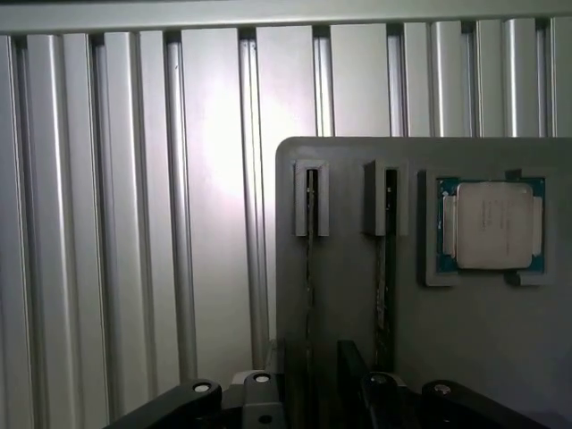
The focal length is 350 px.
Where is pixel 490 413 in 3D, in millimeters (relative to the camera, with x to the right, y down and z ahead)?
(51, 48, 86)

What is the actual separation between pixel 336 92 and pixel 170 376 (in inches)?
6.98

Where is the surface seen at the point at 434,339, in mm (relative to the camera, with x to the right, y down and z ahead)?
(78, 63, 183)

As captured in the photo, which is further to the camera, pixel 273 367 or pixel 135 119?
pixel 135 119

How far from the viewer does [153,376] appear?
0.189 m

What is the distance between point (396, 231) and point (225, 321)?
3.97 inches

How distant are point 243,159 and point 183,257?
62 mm

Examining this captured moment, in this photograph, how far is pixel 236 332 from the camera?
0.189 meters

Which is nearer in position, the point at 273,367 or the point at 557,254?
the point at 273,367

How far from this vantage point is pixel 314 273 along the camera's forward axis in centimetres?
18.1

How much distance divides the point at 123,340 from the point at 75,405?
44 millimetres

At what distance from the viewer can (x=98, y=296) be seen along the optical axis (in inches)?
7.37

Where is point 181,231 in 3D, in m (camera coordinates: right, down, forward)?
(-0.056, 0.007, 0.190)

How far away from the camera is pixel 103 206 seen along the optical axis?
188 millimetres

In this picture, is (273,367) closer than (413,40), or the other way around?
(273,367)

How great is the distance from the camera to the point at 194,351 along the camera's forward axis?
0.627 feet

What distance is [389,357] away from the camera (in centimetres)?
17.5

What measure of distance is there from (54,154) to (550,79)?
10.65 inches

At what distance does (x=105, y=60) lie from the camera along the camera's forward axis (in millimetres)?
188

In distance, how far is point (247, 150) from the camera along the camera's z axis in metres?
0.188

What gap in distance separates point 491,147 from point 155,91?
179 mm
